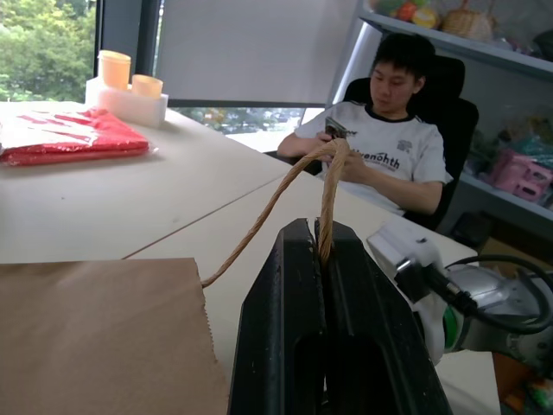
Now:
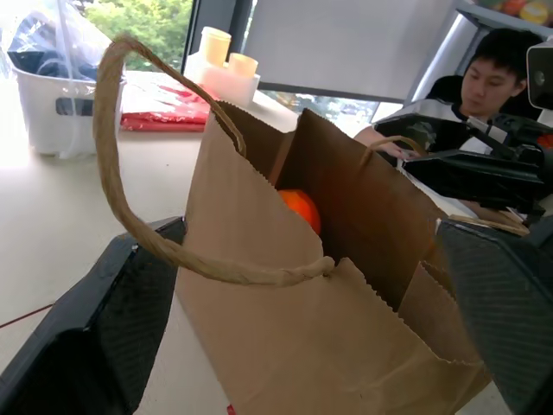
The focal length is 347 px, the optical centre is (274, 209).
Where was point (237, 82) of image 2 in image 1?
[142, 104]
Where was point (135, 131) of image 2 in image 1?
[24, 166]
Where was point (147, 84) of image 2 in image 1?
[39, 114]
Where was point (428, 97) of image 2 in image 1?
[344, 99]
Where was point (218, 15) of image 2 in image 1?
[124, 37]
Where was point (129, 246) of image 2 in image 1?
on the gripper
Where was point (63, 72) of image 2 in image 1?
out of view
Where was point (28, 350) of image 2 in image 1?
on the gripper
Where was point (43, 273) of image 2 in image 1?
out of view
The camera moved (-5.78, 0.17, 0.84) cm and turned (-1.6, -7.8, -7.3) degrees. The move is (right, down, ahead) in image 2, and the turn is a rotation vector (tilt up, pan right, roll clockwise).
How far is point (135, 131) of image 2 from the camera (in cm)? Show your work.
Same point in image 1: (24, 166)
Lens distortion: small
With the camera's turn undone = (24, 166) rotated by (1.6, 7.8, 7.3) degrees = (96, 134)
Shift in x = 96 − 135 = -39 px
Pixels from centre = 96 − 274 = -178 px
Depth = (focal length × move right − pixels from centre × move ahead) ÷ shift = (347 × (-5.78) − (-178) × 0.84) ÷ (-39) = (-2005.66 − (-149.52)) ÷ (-39) = -1856.14 ÷ (-39) = 47.6 cm
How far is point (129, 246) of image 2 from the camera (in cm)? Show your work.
Same point in image 1: it moves with the camera, so can't triangulate
Depth by eye ≈ 7.0 cm
